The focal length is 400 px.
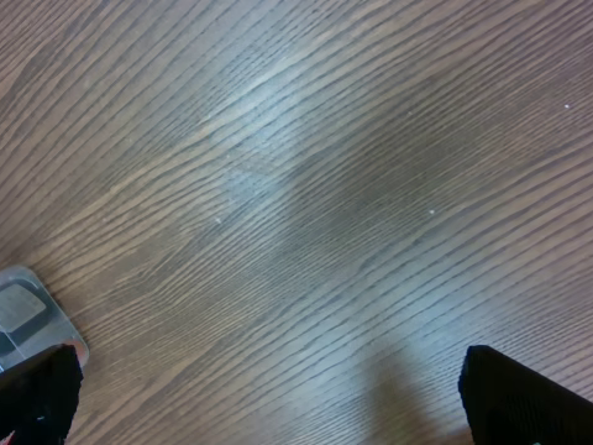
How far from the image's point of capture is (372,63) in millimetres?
294

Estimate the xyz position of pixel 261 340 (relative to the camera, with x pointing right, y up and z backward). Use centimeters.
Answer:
(-3.2, -10.5, -35.6)

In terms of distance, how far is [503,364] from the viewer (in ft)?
0.28

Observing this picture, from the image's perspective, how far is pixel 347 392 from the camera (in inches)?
14.37

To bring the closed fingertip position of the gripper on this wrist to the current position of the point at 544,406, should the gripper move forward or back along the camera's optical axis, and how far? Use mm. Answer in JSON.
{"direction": "back", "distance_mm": 24}

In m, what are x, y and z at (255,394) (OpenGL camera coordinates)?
(-0.039, -0.160, -0.371)

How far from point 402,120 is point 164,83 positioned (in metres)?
0.18

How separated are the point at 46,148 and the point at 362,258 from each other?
0.28 m

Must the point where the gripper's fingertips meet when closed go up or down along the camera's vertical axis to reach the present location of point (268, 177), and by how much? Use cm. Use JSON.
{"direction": "up", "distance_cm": 7.0}

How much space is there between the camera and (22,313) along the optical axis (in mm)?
318

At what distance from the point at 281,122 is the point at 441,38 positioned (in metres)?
0.13

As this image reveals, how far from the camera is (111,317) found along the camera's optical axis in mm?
358

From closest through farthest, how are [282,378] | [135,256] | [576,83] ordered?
[576,83], [135,256], [282,378]

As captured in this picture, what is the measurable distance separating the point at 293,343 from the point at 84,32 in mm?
306

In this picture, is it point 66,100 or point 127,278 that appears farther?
point 127,278

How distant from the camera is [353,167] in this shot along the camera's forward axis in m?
0.31

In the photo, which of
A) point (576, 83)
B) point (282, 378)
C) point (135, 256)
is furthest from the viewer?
point (282, 378)

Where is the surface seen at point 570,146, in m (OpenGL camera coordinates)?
(0.197, 0.055, -0.303)

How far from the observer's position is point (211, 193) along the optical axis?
0.32 meters

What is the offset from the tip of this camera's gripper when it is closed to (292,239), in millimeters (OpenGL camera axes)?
(4, 21, -236)

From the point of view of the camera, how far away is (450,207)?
1.045 ft

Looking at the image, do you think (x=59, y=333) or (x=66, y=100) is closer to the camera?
(x=66, y=100)

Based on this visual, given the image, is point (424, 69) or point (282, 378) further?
point (282, 378)

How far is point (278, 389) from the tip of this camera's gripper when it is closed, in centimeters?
29.9

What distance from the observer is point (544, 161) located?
0.31 meters

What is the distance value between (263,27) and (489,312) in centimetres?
28.5

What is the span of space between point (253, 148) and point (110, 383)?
0.881 ft
